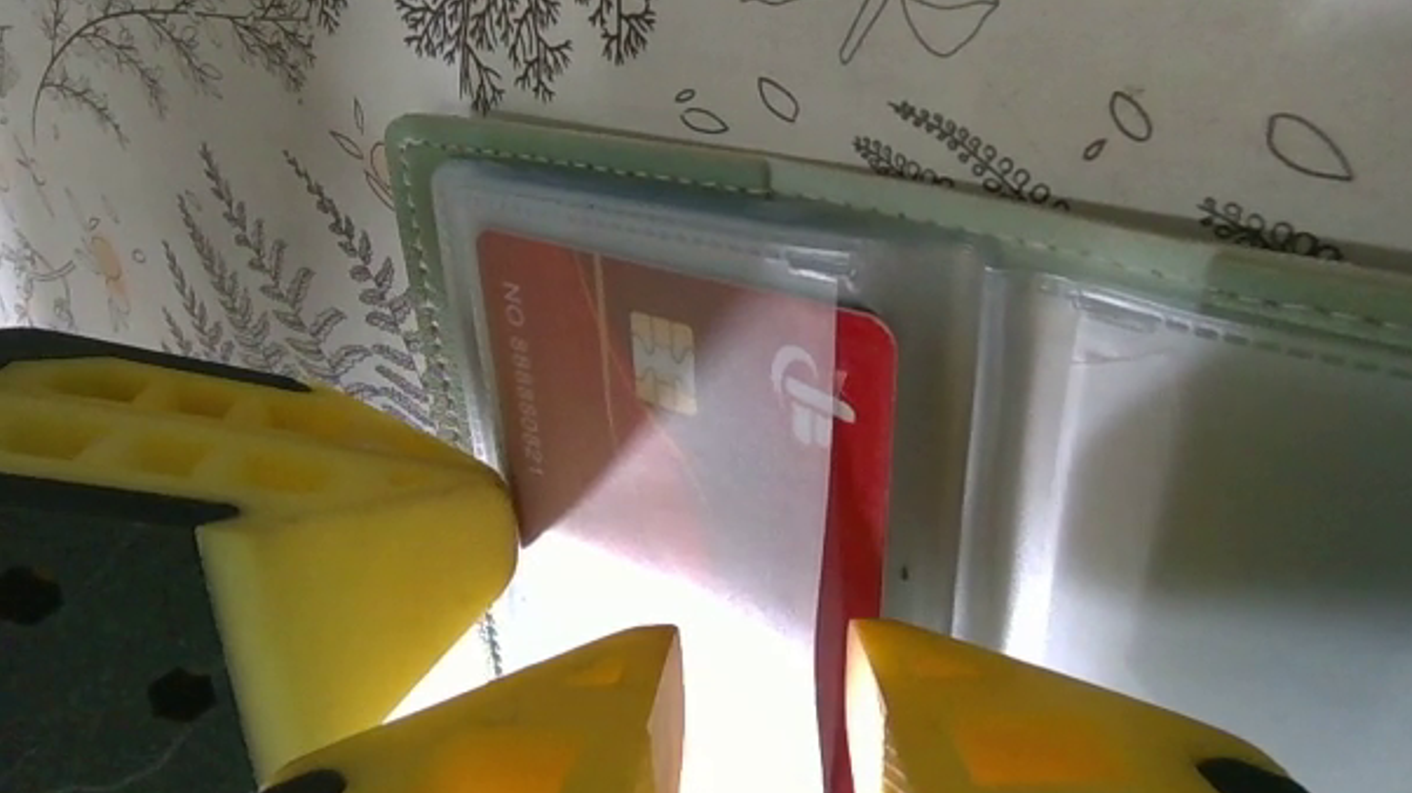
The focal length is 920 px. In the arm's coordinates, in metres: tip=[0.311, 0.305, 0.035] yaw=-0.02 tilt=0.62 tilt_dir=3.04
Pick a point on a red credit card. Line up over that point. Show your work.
Red credit card: pixel (697, 423)
Where the gripper would land: (815, 613)
Error right in the image: about -0.014 m
Error up in the image: about 0.020 m
Image right, in the arm's axes = (cos(yaw), sin(yaw)) = (cos(-0.02), sin(-0.02)) = (1.000, -0.020)
Image up, in the arm's axes = (-sin(yaw), cos(yaw)) = (0.020, 1.000)
Move = error right * image right + error up * image up = -0.014 * (1.000, -0.020) + 0.020 * (0.020, 1.000) = (-0.014, 0.020) m
New position = tip + move = (0.311, 0.305) + (-0.014, 0.020) = (0.297, 0.325) m
Length of the move = sqrt((-0.014)^2 + 0.020^2) = 0.024 m
Lined up before moving (within 0.02 m)? 0.024 >= 0.02, so no
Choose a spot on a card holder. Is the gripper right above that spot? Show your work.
Card holder: pixel (1195, 479)
Where the gripper would land: (815, 613)
Error right in the image: about 0.033 m
Error up in the image: about 0.026 m
Image right, in the arm's axes = (cos(yaw), sin(yaw)) = (cos(-0.02), sin(-0.02)) = (1.000, -0.020)
Image up, in the arm's axes = (-sin(yaw), cos(yaw)) = (0.020, 1.000)
Move = error right * image right + error up * image up = 0.033 * (1.000, -0.020) + 0.026 * (0.020, 1.000) = (0.034, 0.025) m
New position = tip + move = (0.311, 0.305) + (0.034, 0.025) = (0.345, 0.330) m
Length of the move = sqrt(0.034^2 + 0.025^2) = 0.042 m
Lined up (within 0.02 m)? 0.042 >= 0.02, so no
